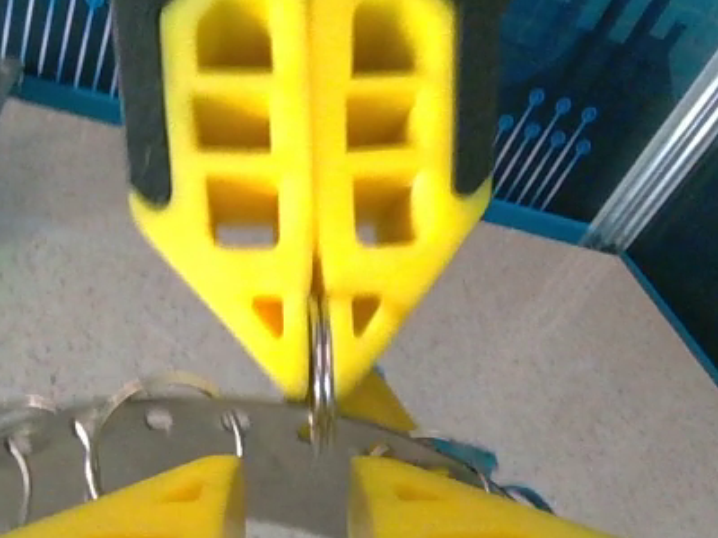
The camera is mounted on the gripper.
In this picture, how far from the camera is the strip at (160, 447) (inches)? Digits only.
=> 4.3
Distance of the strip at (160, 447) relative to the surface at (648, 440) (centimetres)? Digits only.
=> 57.6
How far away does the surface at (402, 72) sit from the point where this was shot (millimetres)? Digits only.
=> 101
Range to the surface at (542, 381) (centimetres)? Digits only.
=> 60.9
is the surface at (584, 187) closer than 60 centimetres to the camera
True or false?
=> false
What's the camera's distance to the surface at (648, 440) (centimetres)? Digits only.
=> 60.7
